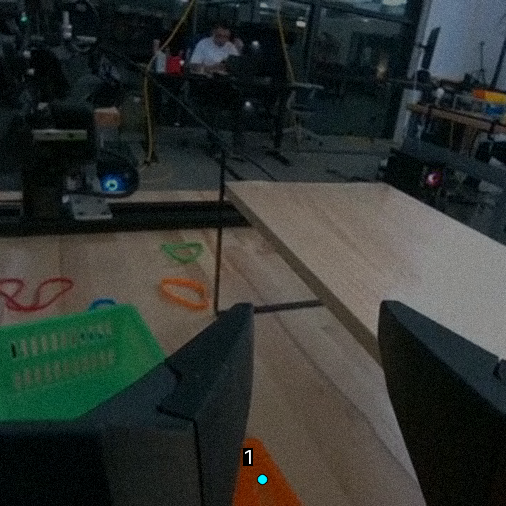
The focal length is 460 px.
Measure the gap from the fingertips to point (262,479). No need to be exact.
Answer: About 0.19 m.
